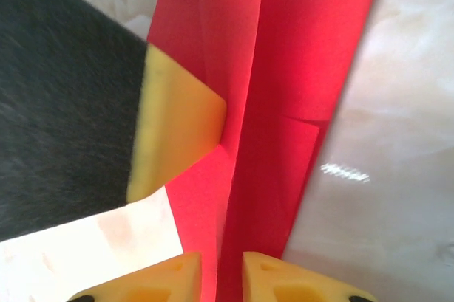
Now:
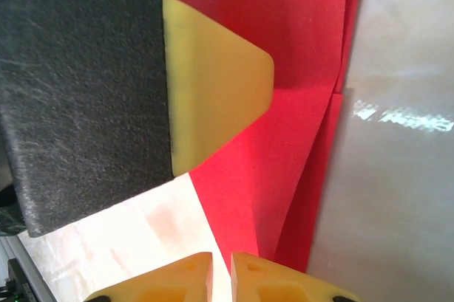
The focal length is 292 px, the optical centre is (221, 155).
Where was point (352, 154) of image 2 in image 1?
[329, 175]
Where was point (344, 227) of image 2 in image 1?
[315, 240]
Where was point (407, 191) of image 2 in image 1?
[373, 211]
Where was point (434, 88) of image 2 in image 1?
[403, 128]
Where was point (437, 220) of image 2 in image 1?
[395, 237]
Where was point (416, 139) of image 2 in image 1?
[385, 167]
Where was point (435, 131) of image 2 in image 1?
[401, 161]
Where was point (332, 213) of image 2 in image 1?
[304, 226]
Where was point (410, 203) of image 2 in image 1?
[375, 221]
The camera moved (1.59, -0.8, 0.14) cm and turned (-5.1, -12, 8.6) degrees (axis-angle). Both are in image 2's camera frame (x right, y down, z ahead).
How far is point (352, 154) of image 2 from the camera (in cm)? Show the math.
Same point in image 1: (329, 175)
Lens distortion: small
With the camera's turn undone = (329, 175) rotated by (5.1, 12, -8.6) degrees = (405, 127)
Disparity in x = 405 - 352 = 53 px
Pixels from centre = 405 - 221 = 184 px
Depth = (focal length × move right - pixels from centre × move ahead) / disparity = (292 × 1.59 - 184 × 0.14) / 53 = (464.28 - 25.76) / 53 = 438.52 / 53 = 8.3 cm
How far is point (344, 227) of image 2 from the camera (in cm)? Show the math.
Same point in image 1: (315, 240)
Lens distortion: small
With the camera's turn undone = (315, 240) rotated by (5.1, 12, -8.6) degrees = (397, 199)
Disparity in x = 397 - 344 = 53 px
Pixels from centre = 397 - 221 = 176 px
Depth = (focal length × move right - pixels from centre × move ahead) / disparity = (292 × 1.59 - 176 × 0.14) / 53 = (464.28 - 24.64) / 53 = 439.64 / 53 = 8.3 cm
